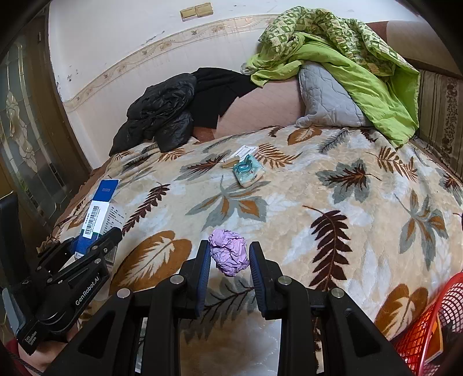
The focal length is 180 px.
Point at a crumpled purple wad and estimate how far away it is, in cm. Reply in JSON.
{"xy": [229, 256], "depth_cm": 11.6}
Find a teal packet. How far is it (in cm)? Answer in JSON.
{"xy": [248, 173], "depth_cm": 35.5}
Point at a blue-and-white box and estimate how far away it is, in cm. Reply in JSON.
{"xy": [98, 211], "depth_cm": 17.0}
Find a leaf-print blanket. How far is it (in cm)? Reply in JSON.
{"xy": [318, 202], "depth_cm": 27.6}
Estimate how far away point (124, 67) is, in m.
0.69
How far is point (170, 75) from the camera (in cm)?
77.3
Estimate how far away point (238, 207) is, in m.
0.32
